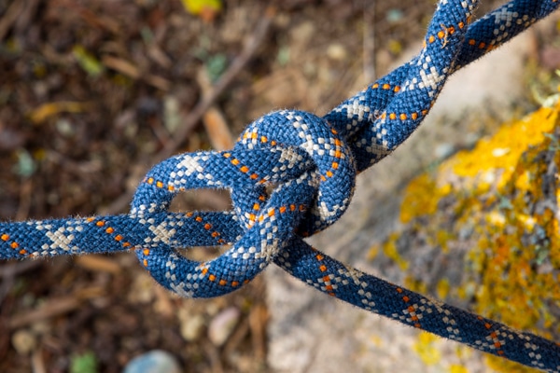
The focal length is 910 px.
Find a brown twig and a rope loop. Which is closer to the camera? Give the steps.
Brown twig: pixel (204, 102), depth ≈ 31.6 cm
Rope loop: pixel (254, 210), depth ≈ 20.4 cm
Depths: 20.4 < 31.6
Closer: rope loop
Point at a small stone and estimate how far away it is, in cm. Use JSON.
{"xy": [223, 325], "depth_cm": 29.2}
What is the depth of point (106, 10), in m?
0.325
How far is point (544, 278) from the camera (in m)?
0.227
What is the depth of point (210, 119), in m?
0.316
